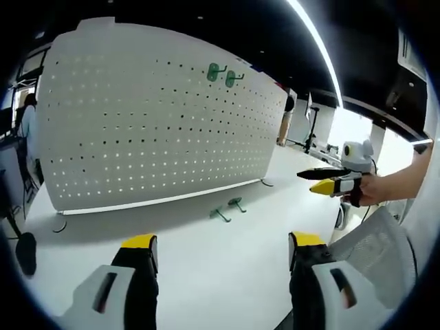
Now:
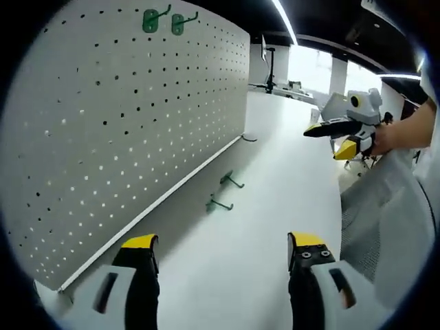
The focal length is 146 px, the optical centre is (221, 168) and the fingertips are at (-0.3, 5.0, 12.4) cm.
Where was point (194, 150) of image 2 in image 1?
[211, 175]
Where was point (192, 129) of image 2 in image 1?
[214, 158]
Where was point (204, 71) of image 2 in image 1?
[242, 118]
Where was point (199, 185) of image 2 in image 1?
[209, 199]
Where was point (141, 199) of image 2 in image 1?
[149, 191]
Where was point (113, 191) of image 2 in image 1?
[130, 174]
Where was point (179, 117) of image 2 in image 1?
[207, 145]
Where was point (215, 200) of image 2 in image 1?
[219, 211]
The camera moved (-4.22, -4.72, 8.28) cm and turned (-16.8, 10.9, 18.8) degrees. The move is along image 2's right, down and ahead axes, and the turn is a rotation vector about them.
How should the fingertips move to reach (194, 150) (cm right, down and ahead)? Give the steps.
Same point in image 1: (211, 175)
Lens distortion: too large to triangulate
Depth: about 31.0 cm
Right of the camera = (x - centre x) * depth / focal length = (194 - 221) * 31.0 / 146 = -5.7 cm
Down from the camera = (y - centre y) * depth / focal length = (150 - 168) * 31.0 / 146 = -3.8 cm
Offset = (right, down, depth) - fingertips = (-5.7, -3.8, 31.0) - (-0.3, 5.0, 12.4) = (-5.4, -8.8, 18.6) cm
Between the fingers? no
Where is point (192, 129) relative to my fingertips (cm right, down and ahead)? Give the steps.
Same point in image 1: (214, 158)
Lens distortion: too large to triangulate
Depth: about 28.1 cm
Right of the camera: about -5.8 cm
Down from the camera: about -7.7 cm
Offset = (right, down, depth) - fingertips = (-5.8, -7.7, 28.1) - (-0.3, 5.0, 12.4) = (-5.5, -12.7, 15.7) cm
Between the fingers? no
